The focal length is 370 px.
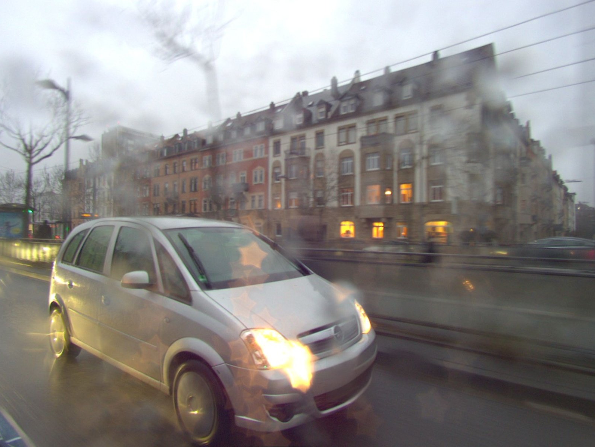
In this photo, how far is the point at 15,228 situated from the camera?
61.6 ft

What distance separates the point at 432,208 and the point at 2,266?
110 feet

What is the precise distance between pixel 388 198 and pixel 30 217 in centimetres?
3170

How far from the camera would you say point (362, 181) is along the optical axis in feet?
132

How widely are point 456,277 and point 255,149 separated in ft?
141

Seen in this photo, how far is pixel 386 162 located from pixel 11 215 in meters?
32.1

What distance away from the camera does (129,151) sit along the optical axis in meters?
33.3

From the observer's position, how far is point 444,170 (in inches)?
1422

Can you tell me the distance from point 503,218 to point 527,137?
81.9 feet

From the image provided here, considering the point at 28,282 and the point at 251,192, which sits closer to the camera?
the point at 28,282

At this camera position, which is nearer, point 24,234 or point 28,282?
point 28,282

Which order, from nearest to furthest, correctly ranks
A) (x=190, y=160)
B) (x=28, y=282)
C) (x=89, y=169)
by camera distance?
(x=28, y=282) < (x=89, y=169) < (x=190, y=160)

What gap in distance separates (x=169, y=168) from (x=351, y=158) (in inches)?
1453

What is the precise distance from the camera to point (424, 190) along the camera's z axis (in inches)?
1465

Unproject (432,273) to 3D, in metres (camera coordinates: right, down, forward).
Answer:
(4.86, 1.76, 13.69)

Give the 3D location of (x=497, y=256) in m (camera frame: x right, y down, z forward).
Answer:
(7.95, 1.27, 15.30)

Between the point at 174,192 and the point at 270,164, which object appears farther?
the point at 174,192

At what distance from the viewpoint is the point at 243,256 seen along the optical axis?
13.7 ft

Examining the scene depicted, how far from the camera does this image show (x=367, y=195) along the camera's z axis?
40186 millimetres

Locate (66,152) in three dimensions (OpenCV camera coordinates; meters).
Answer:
(-7.96, -2.36, 12.37)

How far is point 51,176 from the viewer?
39.8m

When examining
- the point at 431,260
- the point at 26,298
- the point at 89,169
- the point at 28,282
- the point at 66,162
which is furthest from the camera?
the point at 89,169

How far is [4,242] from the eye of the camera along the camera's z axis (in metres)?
18.4
